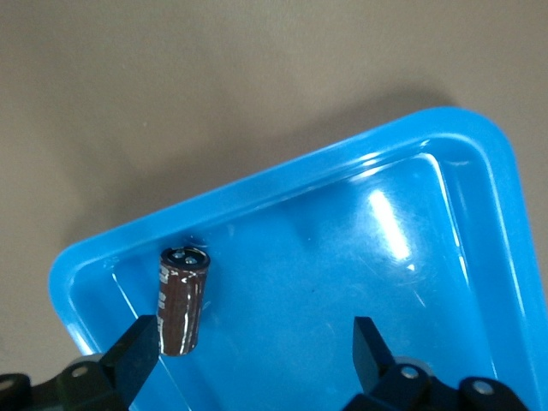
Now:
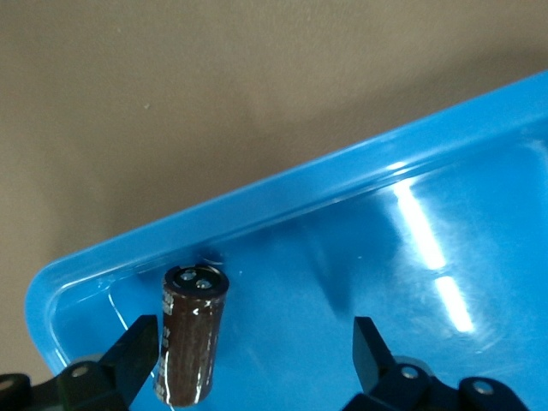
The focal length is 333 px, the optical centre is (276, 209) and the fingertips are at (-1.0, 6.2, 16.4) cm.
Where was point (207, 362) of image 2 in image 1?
[194, 320]
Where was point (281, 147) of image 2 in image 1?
[249, 156]
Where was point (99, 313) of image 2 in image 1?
[105, 288]
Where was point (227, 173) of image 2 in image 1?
[208, 176]
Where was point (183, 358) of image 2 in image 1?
[175, 317]
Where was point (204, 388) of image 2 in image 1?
[191, 341]
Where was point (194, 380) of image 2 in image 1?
[184, 334]
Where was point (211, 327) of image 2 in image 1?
[197, 293]
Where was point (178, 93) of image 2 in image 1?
[170, 114]
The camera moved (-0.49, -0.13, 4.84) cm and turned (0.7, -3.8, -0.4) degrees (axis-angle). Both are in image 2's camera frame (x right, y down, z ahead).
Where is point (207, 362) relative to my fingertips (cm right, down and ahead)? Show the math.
In image 1: (194, 320)
Lens distortion: small
Corrected for the turn = (194, 320) rotated by (-0.7, 3.8, 0.4) degrees = (216, 322)
Shift in y = 322 - 362 = -40 px
Pixels from centre = 322 - 209 = 113 px
Depth = (focal length * move down - pixels from centre * move ahead) / shift = (333 * (-0.13) - 113 * 4.84) / (-40) = (-43.29 - 546.92) / (-40) = -590.21 / (-40) = 14.8 cm
Right of the camera = (x - centre x) * depth / focal length = (207 - 276) * 14.8 / 333 = -3.1 cm
Down from the camera = (y - centre y) * depth / focal length = (362 - 209) * 14.8 / 333 = 6.8 cm
Offset = (right, down, depth) - fingertips = (-3.1, 6.8, 14.8) - (-1.0, 6.2, 16.4) = (-2.1, 0.6, -1.6) cm
Between the fingers? maybe
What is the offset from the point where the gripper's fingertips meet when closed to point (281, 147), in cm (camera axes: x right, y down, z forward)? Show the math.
In image 1: (249, 156)
Lens distortion: small
Corrected for the turn = (249, 156) rotated by (-0.7, 3.8, 0.4) degrees = (272, 160)
Shift in y = 160 - 147 = 13 px
Pixels from centre = 160 - 209 = -49 px
Depth = (focal length * move down - pixels from centre * move ahead) / shift = (333 * (-0.13) - (-49) * 4.84) / 13 = (-43.29 - (-237.16)) / 13 = 193.87 / 13 = 14.9 cm
Right of the camera = (x - centre x) * depth / focal length = (281 - 276) * 14.9 / 333 = 0.2 cm
Down from the camera = (y - centre y) * depth / focal length = (147 - 209) * 14.9 / 333 = -2.8 cm
Offset = (right, down, depth) - fingertips = (0.2, -2.8, 14.9) - (-1.0, 6.2, 16.4) = (1.2, -9.0, -1.5) cm
Between the fingers? no
